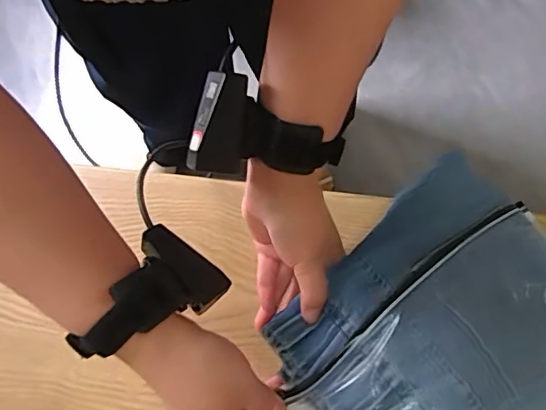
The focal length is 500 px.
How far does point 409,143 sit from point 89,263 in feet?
3.368

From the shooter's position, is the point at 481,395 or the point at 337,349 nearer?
the point at 481,395

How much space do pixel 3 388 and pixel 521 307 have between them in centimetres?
44.2

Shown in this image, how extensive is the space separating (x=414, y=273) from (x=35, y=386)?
34.3 centimetres

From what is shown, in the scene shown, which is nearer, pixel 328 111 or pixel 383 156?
pixel 328 111

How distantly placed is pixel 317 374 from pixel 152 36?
342 mm

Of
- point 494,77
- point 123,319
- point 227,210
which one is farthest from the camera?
point 494,77

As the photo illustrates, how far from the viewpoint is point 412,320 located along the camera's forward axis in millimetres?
359

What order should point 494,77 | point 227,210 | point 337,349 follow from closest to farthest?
1. point 337,349
2. point 227,210
3. point 494,77

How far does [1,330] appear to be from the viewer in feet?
1.629

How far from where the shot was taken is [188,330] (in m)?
0.337

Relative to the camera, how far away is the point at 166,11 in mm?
455

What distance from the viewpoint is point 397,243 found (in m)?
0.382

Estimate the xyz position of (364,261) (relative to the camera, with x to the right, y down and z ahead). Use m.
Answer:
(0.074, 0.043, 0.380)

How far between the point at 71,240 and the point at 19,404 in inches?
8.89

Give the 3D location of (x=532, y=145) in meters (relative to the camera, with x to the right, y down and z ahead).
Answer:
(0.641, -0.147, 1.121)

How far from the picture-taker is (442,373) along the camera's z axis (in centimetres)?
34.3

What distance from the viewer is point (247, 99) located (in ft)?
1.124

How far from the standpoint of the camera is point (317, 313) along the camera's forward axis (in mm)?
392

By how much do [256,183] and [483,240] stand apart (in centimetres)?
18.7

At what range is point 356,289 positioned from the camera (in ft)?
1.239

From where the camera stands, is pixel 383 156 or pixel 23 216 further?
pixel 383 156

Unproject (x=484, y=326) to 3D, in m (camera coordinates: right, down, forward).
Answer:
(0.156, 0.088, 0.346)
